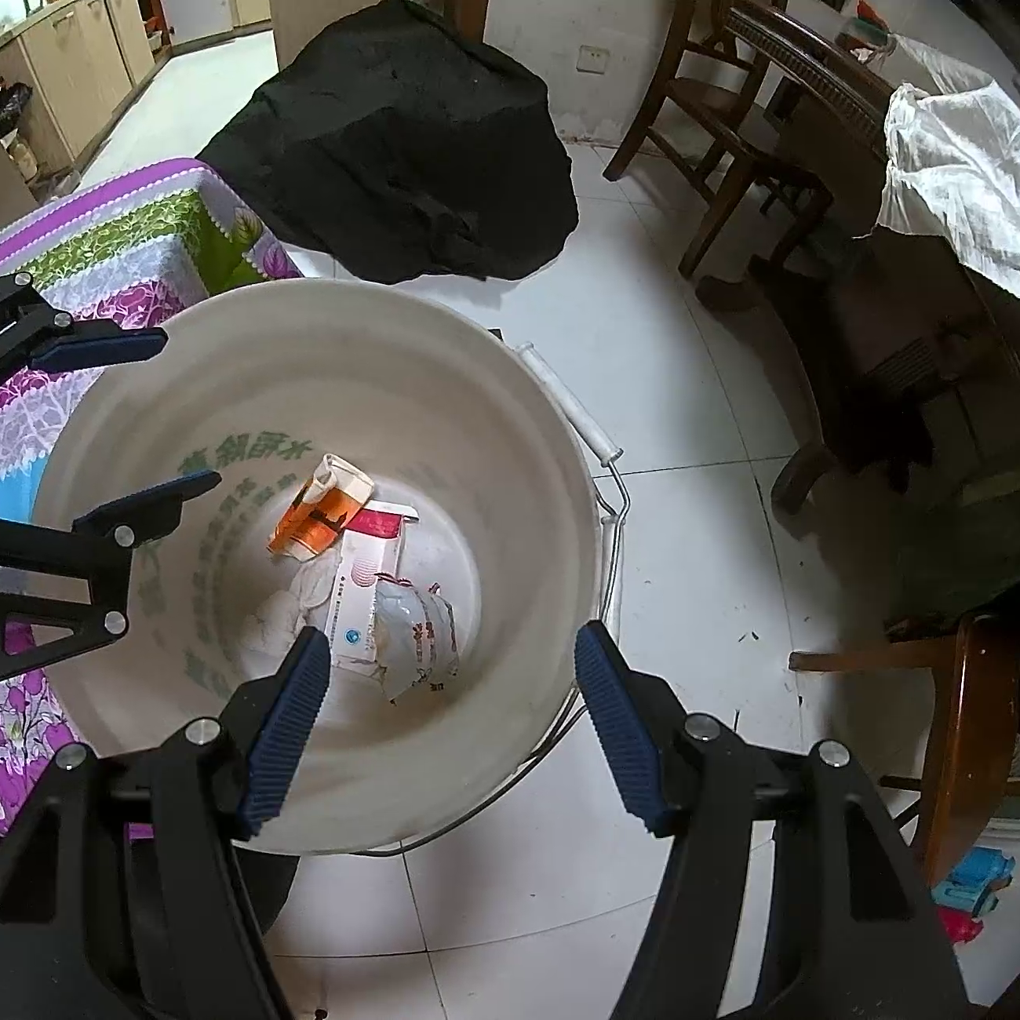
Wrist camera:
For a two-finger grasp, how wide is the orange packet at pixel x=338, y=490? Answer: 4.5 centimetres
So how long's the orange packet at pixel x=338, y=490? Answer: 8.7 centimetres
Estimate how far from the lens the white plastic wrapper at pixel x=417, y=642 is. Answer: 31.1 centimetres
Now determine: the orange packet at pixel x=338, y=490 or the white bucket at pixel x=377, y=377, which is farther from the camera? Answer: the orange packet
